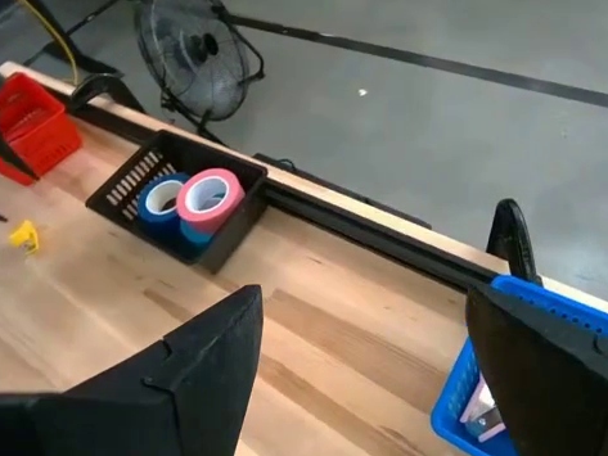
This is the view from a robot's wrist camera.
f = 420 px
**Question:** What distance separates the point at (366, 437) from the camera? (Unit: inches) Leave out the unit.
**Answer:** 11.5

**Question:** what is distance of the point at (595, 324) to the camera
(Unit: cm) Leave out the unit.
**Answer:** 24.9

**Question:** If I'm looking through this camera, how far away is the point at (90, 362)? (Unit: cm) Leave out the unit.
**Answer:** 38.2

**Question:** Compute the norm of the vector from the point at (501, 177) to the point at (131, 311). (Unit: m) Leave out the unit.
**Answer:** 1.330

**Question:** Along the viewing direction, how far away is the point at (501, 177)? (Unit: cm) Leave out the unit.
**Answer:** 139.4

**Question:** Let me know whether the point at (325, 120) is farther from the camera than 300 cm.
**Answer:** No

